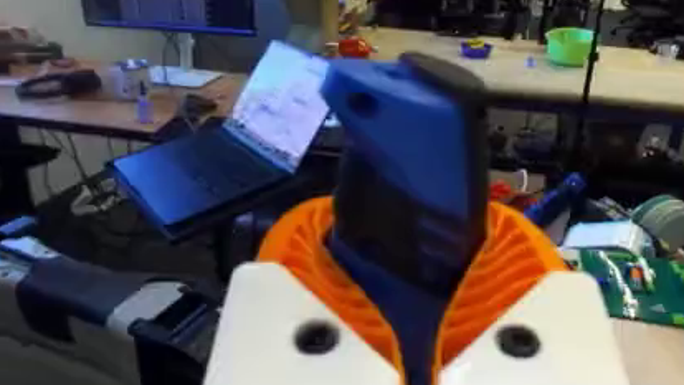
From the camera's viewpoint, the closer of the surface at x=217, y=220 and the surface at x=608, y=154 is the surface at x=217, y=220.
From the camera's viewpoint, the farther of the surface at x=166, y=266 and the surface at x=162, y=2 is the surface at x=166, y=266.
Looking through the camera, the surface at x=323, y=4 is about 2.4 meters away.
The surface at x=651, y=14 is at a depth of 5.3 meters.
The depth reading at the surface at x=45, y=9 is 2.6 meters.
